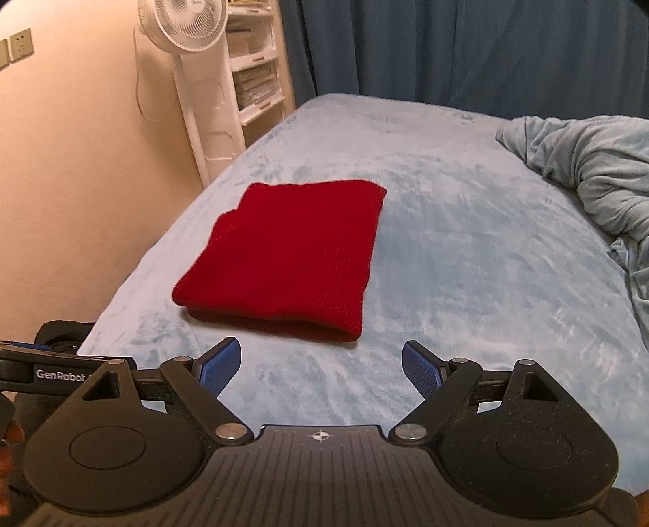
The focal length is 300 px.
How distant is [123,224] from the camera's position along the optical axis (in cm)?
88.4

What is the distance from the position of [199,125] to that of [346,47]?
2.437 feet

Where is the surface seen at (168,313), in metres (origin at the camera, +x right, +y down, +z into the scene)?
(-0.236, 0.064, 0.418)

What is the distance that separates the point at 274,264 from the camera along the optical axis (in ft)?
1.342

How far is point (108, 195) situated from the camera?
797 mm

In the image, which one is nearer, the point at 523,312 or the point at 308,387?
the point at 308,387

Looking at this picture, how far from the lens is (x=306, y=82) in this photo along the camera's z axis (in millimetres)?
1285

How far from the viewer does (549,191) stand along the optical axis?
661 millimetres

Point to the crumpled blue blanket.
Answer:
[587, 170]

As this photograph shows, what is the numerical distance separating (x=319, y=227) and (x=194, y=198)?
1.010 metres

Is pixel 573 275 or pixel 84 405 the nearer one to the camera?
pixel 84 405

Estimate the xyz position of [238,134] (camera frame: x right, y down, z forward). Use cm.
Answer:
(-33.9, -54.5, 108.8)

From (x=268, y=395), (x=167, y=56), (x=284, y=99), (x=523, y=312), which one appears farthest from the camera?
(x=284, y=99)

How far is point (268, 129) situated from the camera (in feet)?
4.436

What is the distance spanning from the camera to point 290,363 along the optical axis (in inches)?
14.24

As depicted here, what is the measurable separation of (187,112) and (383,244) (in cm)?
84.0

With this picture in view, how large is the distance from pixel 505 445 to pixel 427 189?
2.203 ft

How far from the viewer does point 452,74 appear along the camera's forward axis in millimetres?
1082
